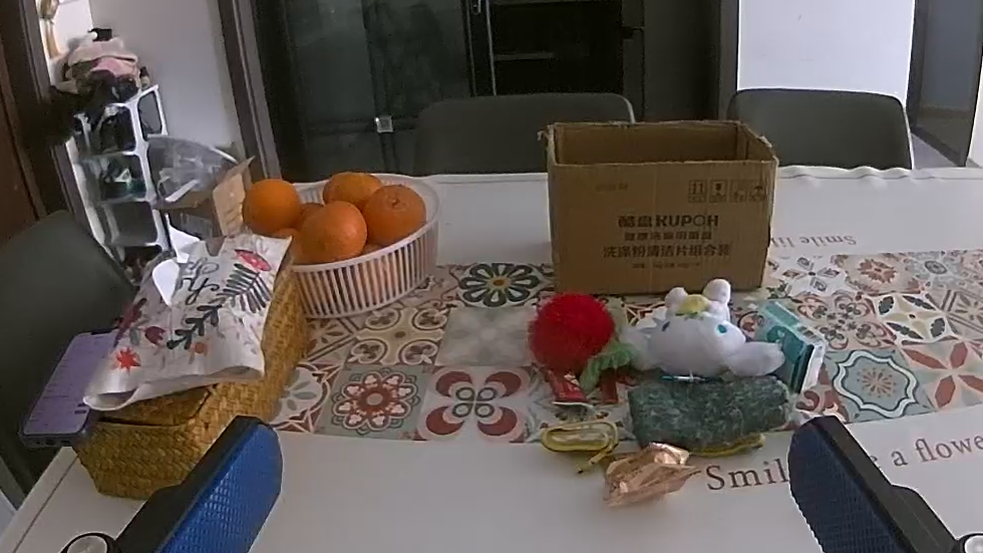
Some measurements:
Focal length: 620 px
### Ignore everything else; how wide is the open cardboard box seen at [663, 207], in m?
about 0.233 m

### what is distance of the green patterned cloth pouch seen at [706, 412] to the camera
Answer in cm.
about 46.5 cm

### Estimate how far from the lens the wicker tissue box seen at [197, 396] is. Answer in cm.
about 40.2 cm

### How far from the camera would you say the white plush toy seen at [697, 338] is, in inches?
about 19.8 in

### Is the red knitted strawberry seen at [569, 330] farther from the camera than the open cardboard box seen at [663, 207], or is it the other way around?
the open cardboard box

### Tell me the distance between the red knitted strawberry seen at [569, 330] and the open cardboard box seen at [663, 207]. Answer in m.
about 0.171 m

